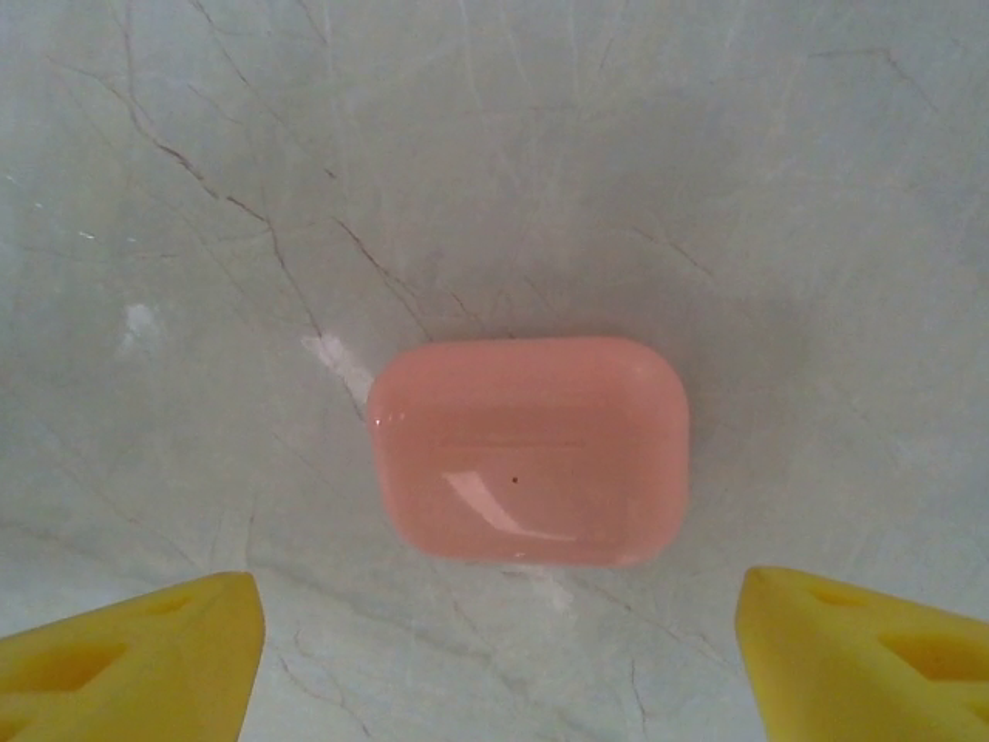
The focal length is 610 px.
Not the length, the width: how wide is the closed-looking pink charging case at (x=523, y=449), in cm?
Close to 5.7 cm.

